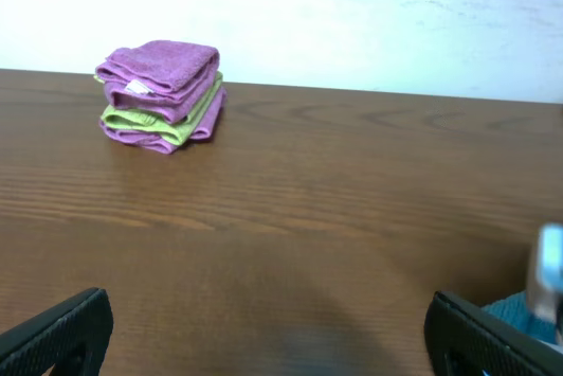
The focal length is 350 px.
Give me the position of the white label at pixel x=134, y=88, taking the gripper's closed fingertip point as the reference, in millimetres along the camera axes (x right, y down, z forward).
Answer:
(-136, -135, 261)
